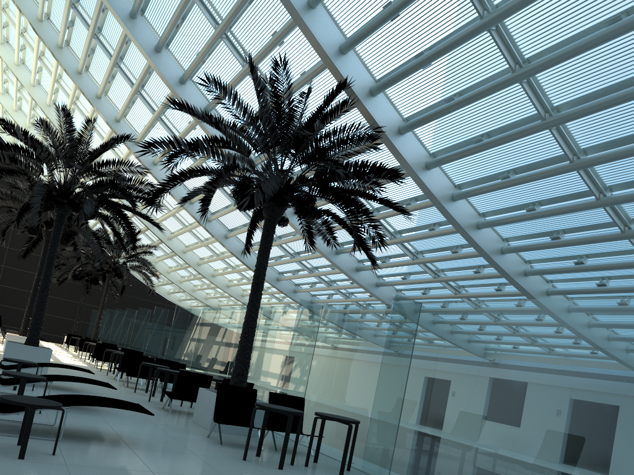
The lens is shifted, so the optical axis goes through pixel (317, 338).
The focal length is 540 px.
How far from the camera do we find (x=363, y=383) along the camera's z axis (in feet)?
28.5

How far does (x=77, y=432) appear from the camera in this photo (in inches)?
269

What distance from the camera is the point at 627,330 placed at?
520 cm

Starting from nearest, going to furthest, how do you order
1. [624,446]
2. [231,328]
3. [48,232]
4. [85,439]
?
[624,446] < [85,439] < [231,328] < [48,232]

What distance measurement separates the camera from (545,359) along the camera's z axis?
591 centimetres

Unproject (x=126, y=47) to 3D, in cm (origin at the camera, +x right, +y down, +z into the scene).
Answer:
(-574, -875, 1628)

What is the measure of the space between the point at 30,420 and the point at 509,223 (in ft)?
32.7

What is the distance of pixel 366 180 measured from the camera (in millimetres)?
11269

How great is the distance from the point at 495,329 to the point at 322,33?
6917 millimetres

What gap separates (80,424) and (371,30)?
811 centimetres

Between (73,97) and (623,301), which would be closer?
(623,301)

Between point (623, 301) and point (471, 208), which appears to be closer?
point (623, 301)

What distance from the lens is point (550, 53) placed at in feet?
27.2

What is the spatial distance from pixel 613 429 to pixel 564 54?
5.67 meters

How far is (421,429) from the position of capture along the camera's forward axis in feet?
24.0

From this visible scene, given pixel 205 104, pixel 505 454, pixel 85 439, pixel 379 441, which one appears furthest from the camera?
pixel 205 104

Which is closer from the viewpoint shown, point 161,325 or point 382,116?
point 382,116

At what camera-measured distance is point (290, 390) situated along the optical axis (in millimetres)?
10065

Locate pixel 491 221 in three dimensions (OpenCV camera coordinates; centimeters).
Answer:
(384, -256, 1191)

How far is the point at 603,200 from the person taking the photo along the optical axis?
9.66 meters

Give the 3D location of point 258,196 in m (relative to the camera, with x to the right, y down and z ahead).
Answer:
(-0.91, -2.20, 8.44)

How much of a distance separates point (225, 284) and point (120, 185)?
52.2 feet

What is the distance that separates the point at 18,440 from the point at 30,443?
21 cm
